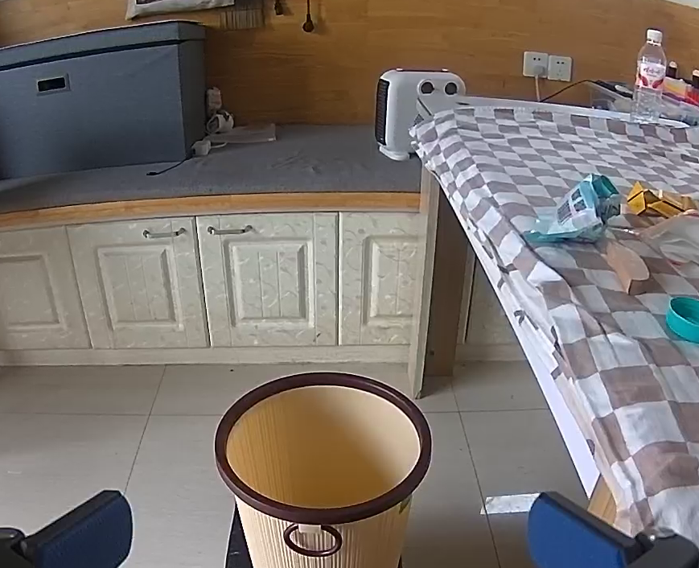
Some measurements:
How do the beige ribbed bin at 324,517 and the surface at 313,288 compare, which is closer to the camera? Reply in plain English.
the beige ribbed bin at 324,517
Depth estimate for the surface at 14,457, please. Reply in plain English.
It's 1.28m away.
When you look at this picture and think about how far things are from the camera, which would you say is nearer, the surface at 78,211 or the surface at 289,346? Reply in plain English.
That's the surface at 78,211.
Note to self: check how much farther the surface at 384,284 is from the camera than the surface at 632,430. Reply in plain English.
Roughly 1.20m farther from the camera.
